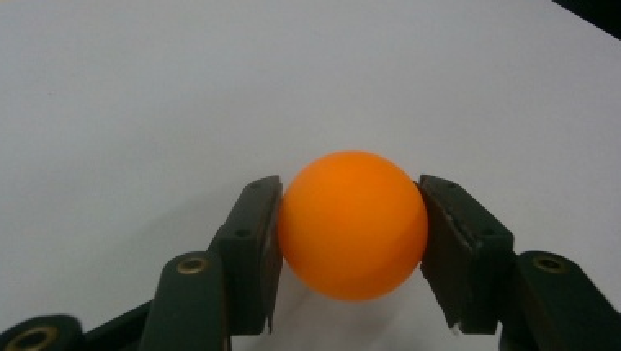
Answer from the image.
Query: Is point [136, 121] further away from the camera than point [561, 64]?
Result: No.
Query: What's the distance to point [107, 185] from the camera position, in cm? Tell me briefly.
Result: 13.3 cm, roughly.
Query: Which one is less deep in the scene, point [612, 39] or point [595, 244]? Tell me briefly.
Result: Point [595, 244] is in front.
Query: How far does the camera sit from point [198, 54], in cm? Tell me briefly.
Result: I'd estimate 18.4 cm.
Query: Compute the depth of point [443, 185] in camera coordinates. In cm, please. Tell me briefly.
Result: Close to 8.8 cm.
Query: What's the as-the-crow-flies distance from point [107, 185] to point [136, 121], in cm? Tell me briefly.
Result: Close to 3.3 cm.
